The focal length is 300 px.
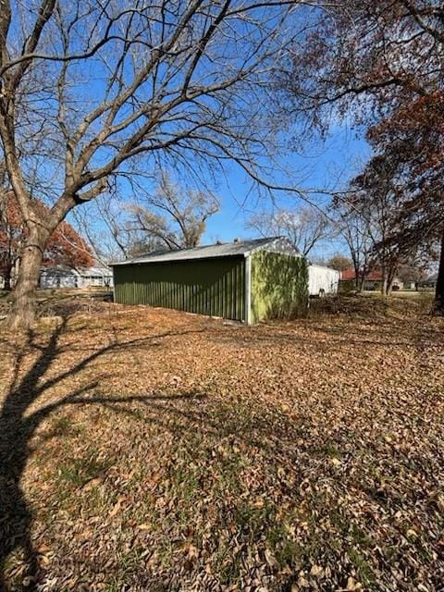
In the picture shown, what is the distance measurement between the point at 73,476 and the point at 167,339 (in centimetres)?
454

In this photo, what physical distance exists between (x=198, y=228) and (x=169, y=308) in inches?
605

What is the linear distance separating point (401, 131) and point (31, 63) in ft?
32.9

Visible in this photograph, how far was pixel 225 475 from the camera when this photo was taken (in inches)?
94.9

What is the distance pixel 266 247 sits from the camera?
1003 centimetres

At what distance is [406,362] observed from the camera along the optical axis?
4.95 metres

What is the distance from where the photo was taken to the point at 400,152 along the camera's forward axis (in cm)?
880

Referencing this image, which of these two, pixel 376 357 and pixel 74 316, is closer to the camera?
pixel 376 357

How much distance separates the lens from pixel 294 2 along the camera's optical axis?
16.5 feet

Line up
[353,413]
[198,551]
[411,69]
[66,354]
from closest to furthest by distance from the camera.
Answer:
[198,551] < [353,413] < [66,354] < [411,69]

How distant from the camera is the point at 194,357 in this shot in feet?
18.1

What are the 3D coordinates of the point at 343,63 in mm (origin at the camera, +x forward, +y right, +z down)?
(7977, 3234, -6186)

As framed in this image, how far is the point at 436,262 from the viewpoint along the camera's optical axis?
1314 cm

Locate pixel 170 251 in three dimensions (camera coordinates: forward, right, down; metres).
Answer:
(14.82, -2.54, -2.22)

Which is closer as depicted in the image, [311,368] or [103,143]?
[311,368]

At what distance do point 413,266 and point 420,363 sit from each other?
10771 mm

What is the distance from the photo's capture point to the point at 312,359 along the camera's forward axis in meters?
5.27

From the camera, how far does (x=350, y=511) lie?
2.01 meters

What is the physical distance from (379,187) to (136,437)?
29.7 feet

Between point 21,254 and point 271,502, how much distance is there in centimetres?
862

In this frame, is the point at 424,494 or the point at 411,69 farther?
the point at 411,69

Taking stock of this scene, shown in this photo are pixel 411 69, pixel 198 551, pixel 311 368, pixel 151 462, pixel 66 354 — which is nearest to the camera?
pixel 198 551

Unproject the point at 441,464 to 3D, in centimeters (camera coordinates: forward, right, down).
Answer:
(241, 176, 136)
